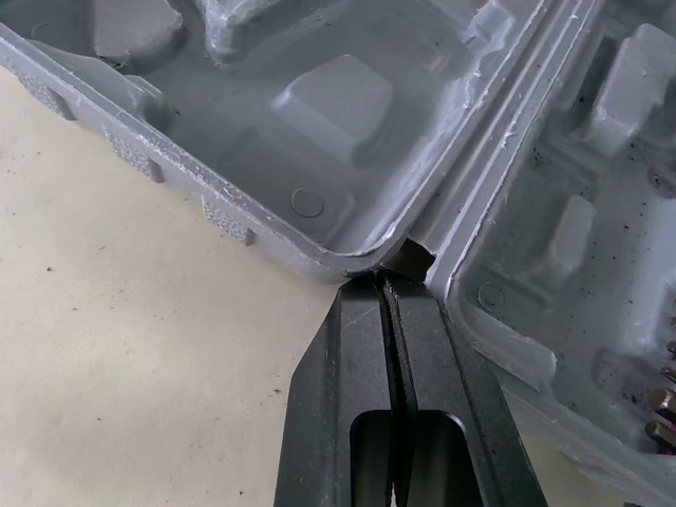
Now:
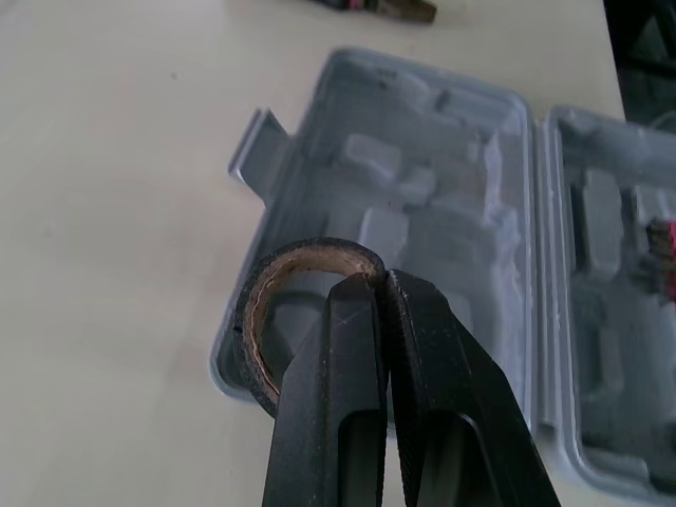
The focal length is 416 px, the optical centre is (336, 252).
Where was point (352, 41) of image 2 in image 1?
out of view
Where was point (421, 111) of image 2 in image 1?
out of view
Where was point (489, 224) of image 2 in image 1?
[473, 36]
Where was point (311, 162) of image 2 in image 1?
out of view
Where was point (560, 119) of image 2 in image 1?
out of view
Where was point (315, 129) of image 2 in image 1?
out of view
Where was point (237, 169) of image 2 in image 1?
out of view
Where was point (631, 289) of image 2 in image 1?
[642, 182]
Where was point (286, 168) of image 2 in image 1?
out of view
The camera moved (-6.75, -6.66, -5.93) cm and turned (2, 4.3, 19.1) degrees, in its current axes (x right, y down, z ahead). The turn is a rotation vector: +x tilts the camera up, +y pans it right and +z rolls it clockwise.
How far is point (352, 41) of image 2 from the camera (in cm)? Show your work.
Same point in image 1: out of view, so can't triangulate
Estimated depth ≈ 27.3 cm
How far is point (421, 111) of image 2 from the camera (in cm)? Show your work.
Same point in image 1: out of view, so can't triangulate
Estimated depth ≈ 24.4 cm
